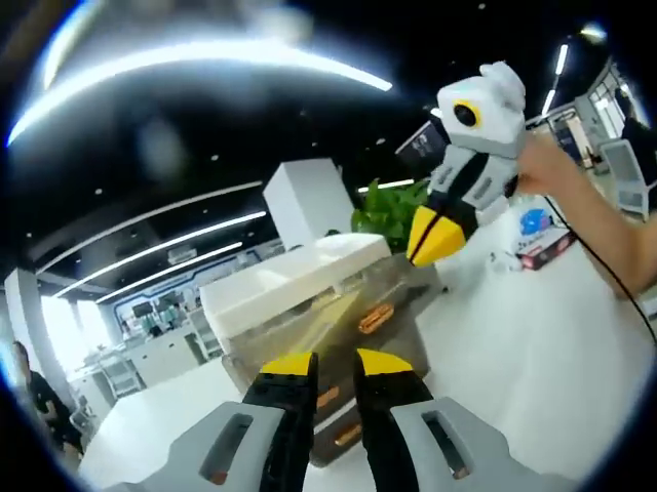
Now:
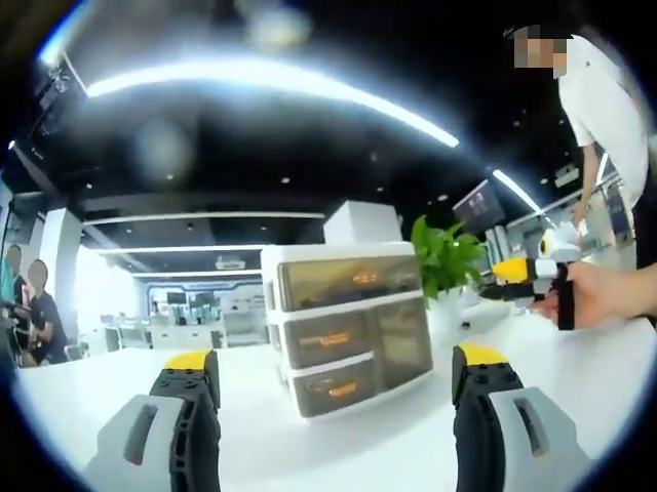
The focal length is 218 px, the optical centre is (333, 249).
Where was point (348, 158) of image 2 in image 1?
[276, 119]
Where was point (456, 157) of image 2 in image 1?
[390, 100]
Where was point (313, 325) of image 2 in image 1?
hidden
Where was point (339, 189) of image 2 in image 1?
[272, 153]
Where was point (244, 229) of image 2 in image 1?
[186, 217]
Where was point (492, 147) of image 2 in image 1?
[430, 86]
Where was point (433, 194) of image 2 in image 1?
[370, 139]
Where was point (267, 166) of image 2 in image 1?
[193, 148]
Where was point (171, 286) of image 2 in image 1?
[134, 298]
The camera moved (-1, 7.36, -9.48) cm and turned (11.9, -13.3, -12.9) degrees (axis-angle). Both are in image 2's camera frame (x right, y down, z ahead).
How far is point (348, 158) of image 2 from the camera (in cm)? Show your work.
Match in image 1: (276, 119)
Lens distortion: too large to triangulate
Estimated depth ≈ 280.9 cm
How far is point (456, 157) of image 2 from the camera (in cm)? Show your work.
Match in image 1: (390, 100)
Lens distortion: too large to triangulate
Estimated depth ≈ 293.3 cm
